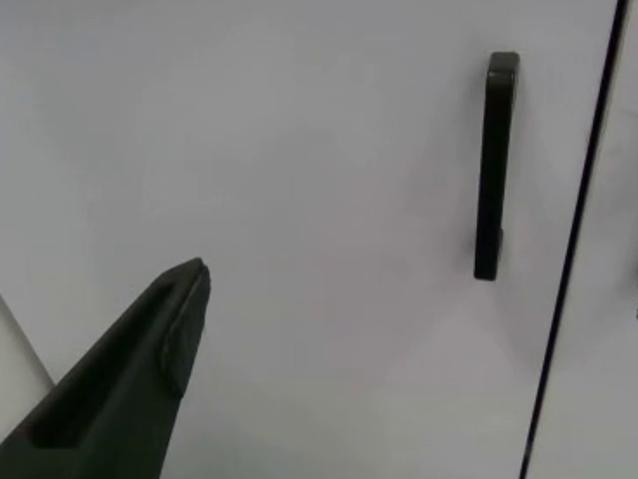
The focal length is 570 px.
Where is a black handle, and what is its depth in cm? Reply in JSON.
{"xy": [501, 80], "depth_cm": 21.5}
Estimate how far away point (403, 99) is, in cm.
24.9
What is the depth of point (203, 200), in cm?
31.2
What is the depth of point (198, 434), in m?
0.458
